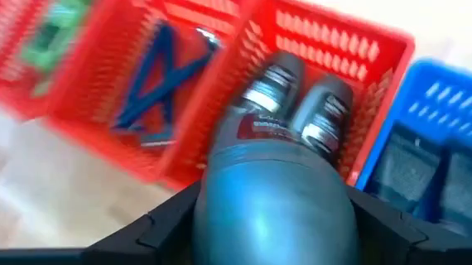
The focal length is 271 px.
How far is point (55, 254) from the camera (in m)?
0.035
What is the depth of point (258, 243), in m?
0.062
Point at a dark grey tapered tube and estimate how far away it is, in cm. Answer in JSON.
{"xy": [267, 210], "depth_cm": 6.6}
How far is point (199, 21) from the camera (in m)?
0.247
